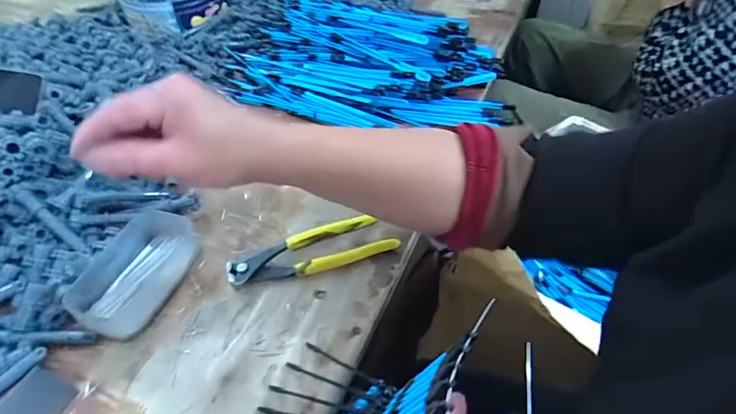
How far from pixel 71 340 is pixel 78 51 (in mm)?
485

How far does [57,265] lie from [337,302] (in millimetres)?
264

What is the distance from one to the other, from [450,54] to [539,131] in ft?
0.917

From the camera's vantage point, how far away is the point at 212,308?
394 millimetres

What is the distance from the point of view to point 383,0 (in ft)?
2.868

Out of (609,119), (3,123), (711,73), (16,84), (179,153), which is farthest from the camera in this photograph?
(609,119)

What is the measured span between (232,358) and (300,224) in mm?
166

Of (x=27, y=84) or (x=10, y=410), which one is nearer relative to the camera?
(x=10, y=410)

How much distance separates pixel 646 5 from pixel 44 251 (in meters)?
1.232

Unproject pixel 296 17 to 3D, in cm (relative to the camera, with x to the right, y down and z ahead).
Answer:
(-11.0, -29.0, 66.5)

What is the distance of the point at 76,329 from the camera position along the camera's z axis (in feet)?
1.224

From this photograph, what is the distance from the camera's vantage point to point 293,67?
637mm

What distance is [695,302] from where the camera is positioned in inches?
7.73

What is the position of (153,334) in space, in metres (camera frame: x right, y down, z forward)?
(-0.186, 0.110, 0.376)

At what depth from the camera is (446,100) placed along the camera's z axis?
0.596 metres

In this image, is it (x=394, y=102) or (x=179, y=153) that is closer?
(x=179, y=153)

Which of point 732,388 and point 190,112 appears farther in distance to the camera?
point 190,112

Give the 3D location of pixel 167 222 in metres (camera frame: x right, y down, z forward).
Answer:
(-0.212, 0.017, 0.460)

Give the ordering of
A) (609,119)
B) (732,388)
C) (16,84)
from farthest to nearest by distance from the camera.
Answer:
(609,119), (16,84), (732,388)

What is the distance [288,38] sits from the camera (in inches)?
26.04

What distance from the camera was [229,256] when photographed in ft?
1.438

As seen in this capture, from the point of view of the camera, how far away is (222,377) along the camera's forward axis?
0.351m

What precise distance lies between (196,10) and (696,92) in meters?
0.839
